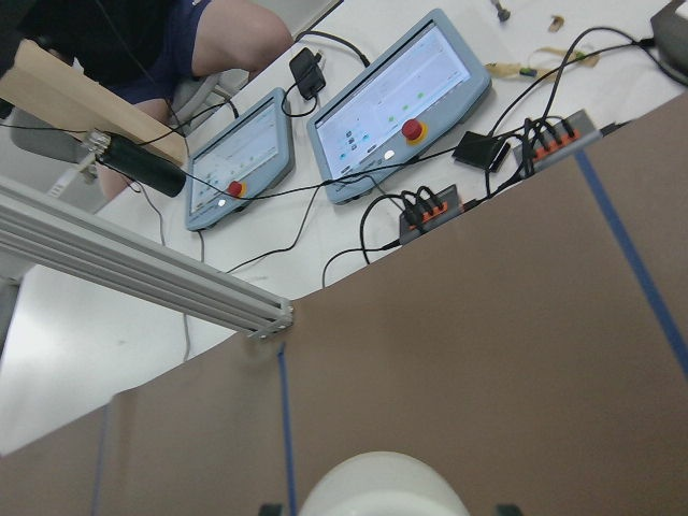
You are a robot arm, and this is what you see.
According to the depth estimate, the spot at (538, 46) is 69.2 cm from the camera.
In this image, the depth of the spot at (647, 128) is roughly 45.7 cm.
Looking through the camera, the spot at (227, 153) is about 103.3 cm away.
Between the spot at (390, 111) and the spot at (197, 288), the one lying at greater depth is the spot at (390, 111).
